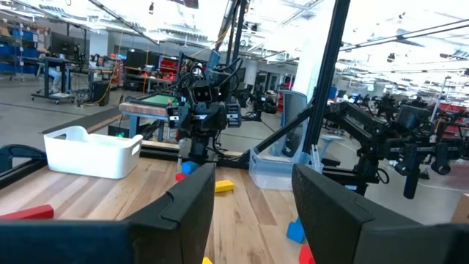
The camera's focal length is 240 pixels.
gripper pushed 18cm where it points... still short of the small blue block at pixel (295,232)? Yes
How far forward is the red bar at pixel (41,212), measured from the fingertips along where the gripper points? 21.5cm along the approach axis.
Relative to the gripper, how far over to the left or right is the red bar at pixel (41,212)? From here, 32.4cm to the left.
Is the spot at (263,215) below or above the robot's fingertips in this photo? In the photo, the spot at (263,215) is below the robot's fingertips.
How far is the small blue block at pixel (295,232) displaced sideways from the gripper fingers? Probably 9.9cm to the right.
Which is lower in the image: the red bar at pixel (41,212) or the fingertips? The red bar at pixel (41,212) is lower in the image.
